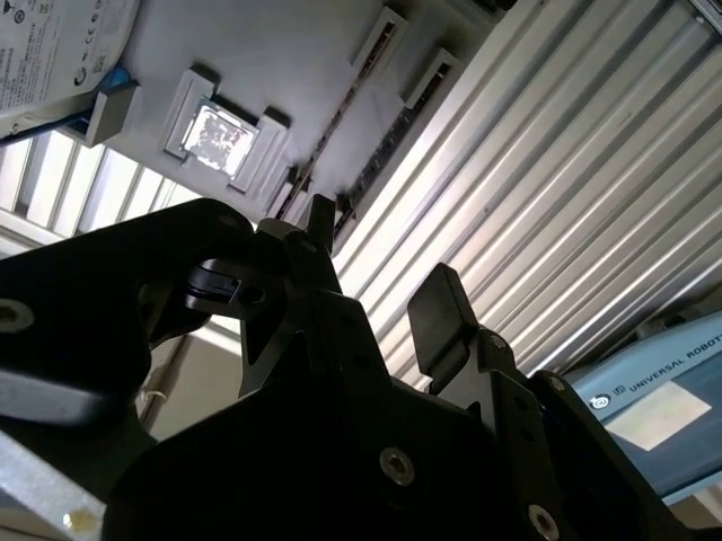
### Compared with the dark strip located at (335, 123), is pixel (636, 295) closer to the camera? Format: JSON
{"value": false}

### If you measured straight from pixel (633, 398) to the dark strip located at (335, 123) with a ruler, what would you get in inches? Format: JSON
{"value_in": 12.7}

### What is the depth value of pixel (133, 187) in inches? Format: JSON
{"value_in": 11.9}

